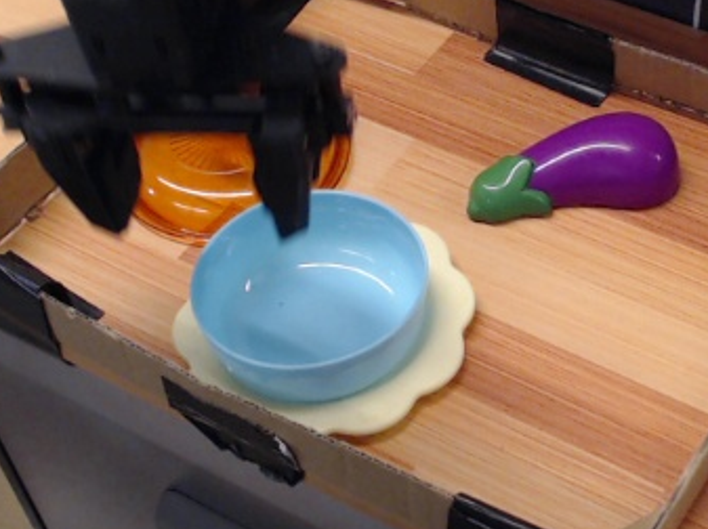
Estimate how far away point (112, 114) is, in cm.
35.9
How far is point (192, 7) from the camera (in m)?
0.331
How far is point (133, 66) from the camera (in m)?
0.333
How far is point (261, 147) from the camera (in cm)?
35.1
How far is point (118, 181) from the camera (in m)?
0.388
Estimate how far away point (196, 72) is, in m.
0.336
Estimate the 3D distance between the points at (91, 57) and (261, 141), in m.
0.049
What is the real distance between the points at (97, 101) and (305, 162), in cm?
6.3
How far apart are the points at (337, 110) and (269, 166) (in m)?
0.025
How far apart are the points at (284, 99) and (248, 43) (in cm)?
1.8
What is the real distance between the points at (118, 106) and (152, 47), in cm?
4.1
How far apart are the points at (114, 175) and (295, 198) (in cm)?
6.0
